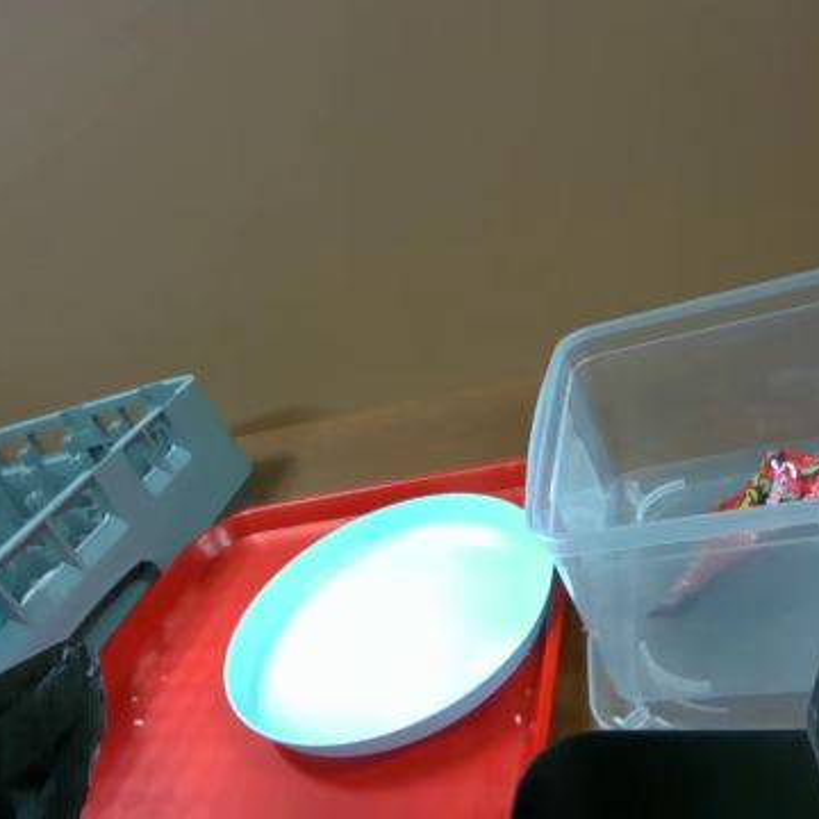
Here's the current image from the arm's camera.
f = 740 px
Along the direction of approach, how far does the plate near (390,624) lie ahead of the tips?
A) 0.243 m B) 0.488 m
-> A
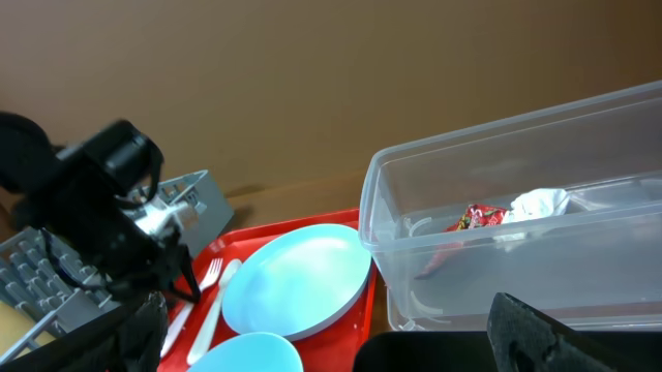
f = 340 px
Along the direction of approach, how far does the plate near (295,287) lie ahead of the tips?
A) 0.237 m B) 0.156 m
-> A
